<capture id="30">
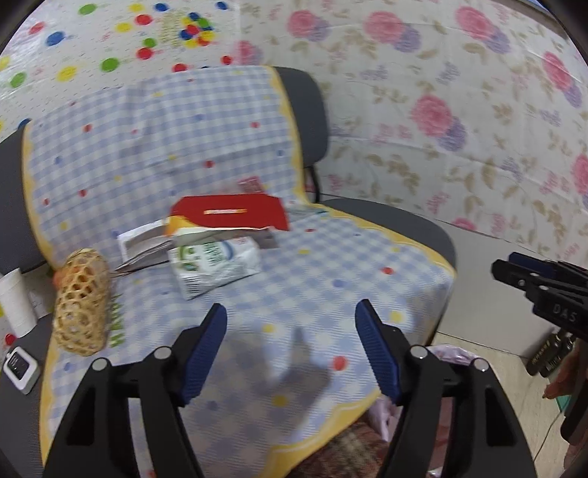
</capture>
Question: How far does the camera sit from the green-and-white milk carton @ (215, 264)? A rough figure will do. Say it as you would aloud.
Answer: Twenty-seven centimetres

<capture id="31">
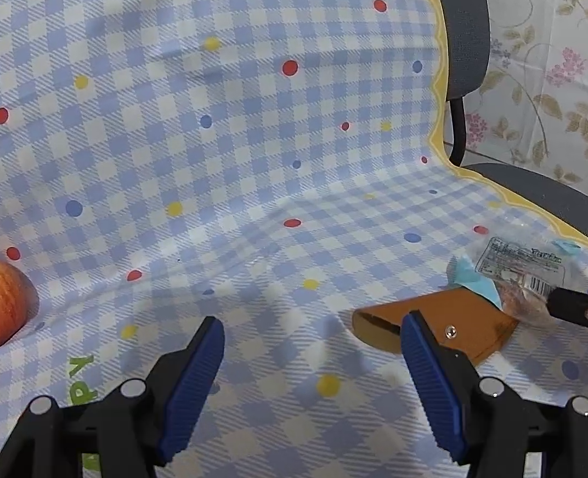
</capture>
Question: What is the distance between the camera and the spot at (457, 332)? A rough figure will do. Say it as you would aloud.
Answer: Seventeen centimetres

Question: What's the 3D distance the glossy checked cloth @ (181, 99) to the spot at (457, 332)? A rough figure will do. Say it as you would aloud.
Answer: Twenty-six centimetres

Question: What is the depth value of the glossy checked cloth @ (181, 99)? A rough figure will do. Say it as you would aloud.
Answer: Twenty-five centimetres

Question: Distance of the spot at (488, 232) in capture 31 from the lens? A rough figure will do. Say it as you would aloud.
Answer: Twenty-eight centimetres

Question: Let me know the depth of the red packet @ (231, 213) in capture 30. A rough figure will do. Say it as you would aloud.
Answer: Thirty centimetres

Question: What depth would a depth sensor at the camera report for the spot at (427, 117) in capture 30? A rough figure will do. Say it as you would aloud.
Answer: Forty-five centimetres

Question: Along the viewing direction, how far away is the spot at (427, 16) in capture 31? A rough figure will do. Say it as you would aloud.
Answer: Thirty-one centimetres

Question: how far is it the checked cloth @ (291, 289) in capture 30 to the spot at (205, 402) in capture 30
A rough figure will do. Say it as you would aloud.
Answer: Sixteen centimetres

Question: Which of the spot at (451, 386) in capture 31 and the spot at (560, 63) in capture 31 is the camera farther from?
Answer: The spot at (560, 63) in capture 31

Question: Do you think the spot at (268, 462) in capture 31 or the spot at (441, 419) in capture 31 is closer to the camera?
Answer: The spot at (441, 419) in capture 31

